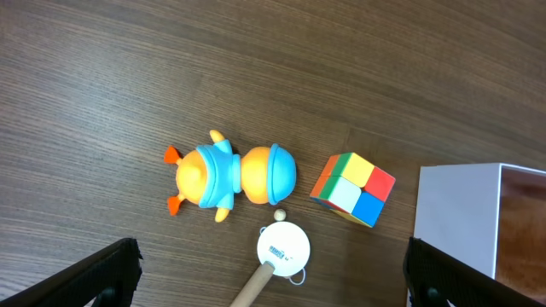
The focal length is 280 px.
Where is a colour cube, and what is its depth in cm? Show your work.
Pixel: (352, 189)
Endpoints: (323, 169), (383, 205)
Size in pixels = √((383 - 323)² + (205 - 169)²) = 70 px
Actual size ≈ 6.6 cm
Distance = focal length · actual size / size in pixels = 280 · 6.6 / 70 = 26.4 cm
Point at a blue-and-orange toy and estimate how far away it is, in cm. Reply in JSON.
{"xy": [230, 174], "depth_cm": 23.5}
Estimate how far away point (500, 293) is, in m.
0.059
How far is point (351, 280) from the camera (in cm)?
28.8
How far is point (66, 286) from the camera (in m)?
0.063
